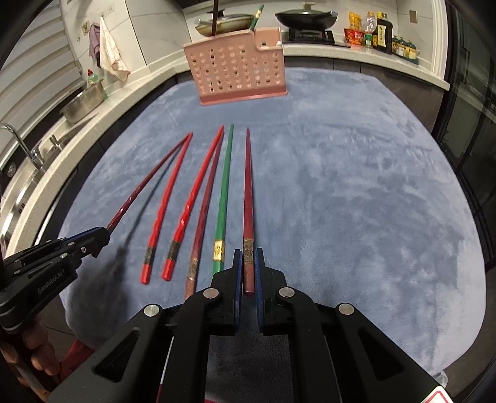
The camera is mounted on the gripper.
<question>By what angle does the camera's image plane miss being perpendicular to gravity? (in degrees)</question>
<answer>38 degrees</answer>
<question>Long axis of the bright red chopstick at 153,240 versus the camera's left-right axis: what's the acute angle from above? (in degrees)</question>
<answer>74 degrees</answer>
